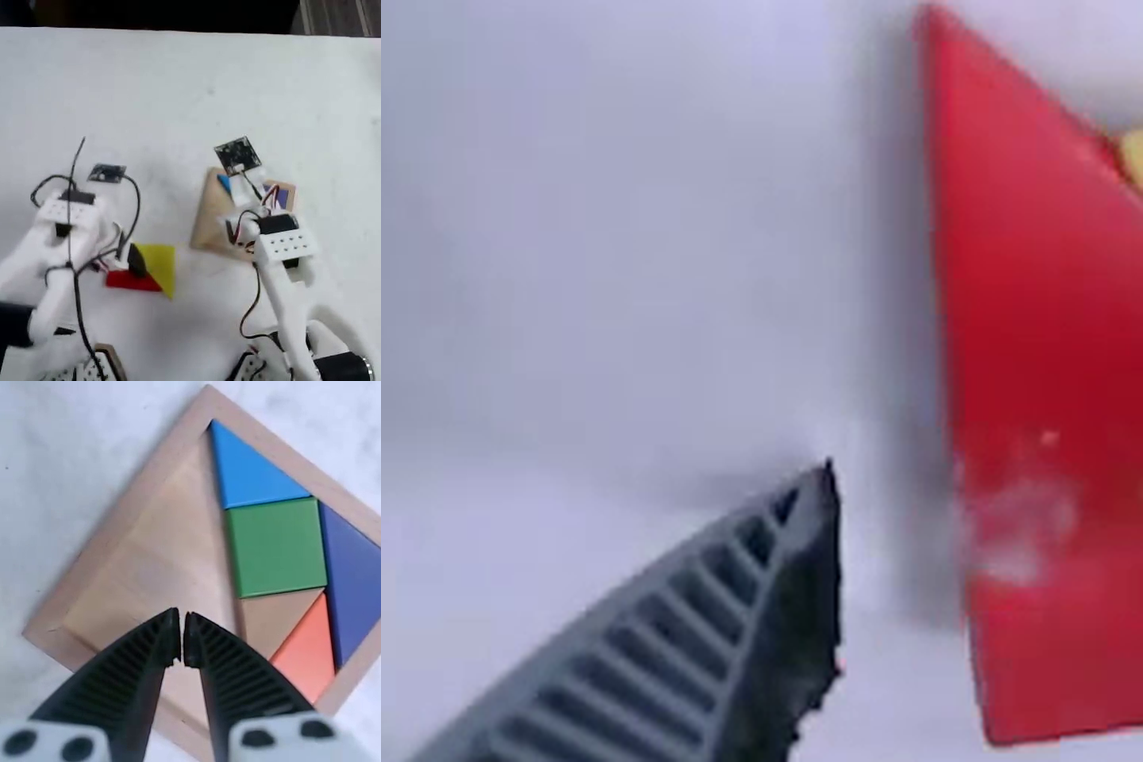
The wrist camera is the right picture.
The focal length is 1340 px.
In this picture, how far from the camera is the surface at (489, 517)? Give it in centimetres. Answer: It's 12.5 centimetres away.
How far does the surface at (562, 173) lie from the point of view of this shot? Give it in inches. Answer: About 4.0 inches.
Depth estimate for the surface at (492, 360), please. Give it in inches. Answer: Estimated at 4.5 inches.
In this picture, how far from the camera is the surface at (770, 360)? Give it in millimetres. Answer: I'd estimate 111 millimetres.
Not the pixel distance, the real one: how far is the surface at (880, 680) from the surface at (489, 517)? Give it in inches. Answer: Around 1.6 inches.
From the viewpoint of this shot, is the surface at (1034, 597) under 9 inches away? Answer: Yes.
